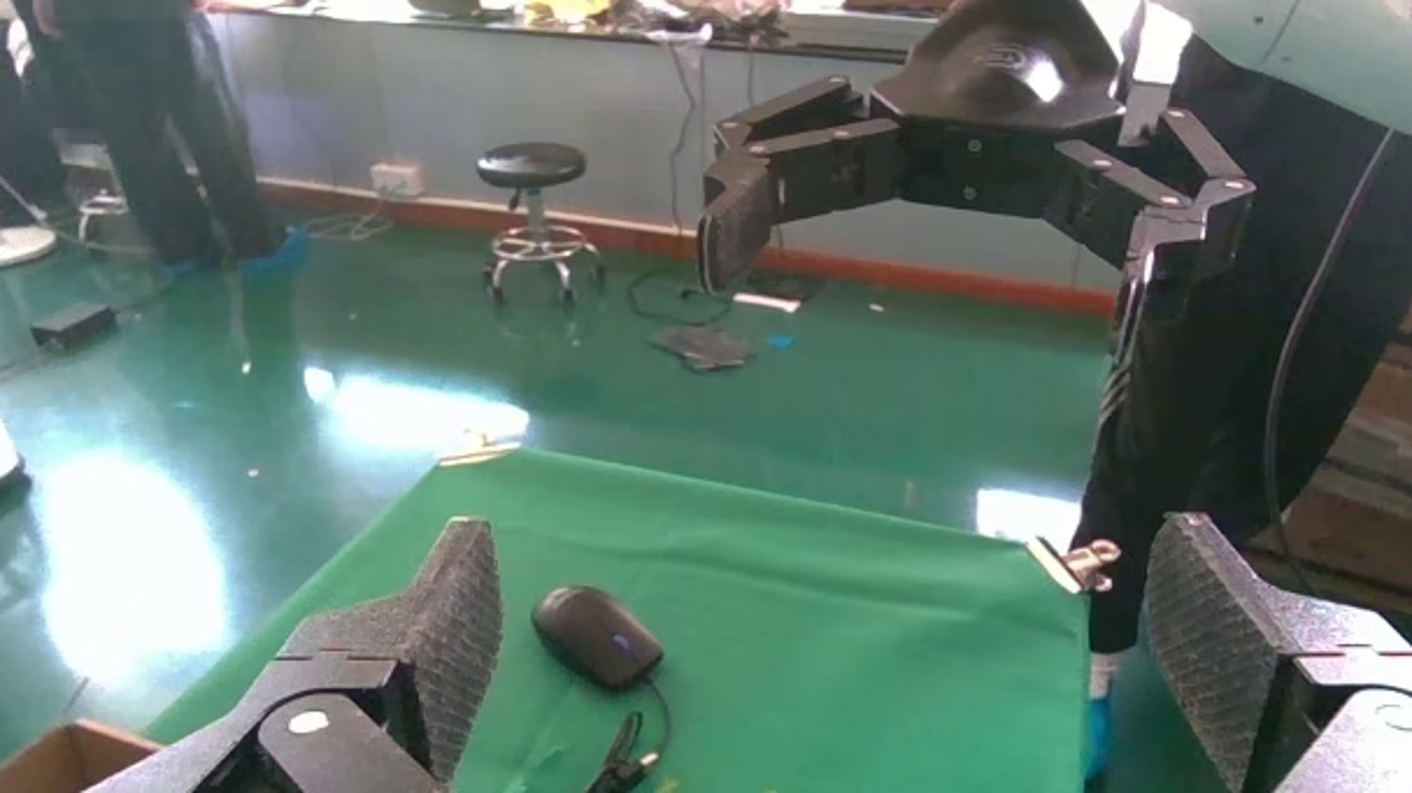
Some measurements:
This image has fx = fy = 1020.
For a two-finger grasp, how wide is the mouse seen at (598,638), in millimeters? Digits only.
60
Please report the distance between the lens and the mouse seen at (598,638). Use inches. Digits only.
28.5
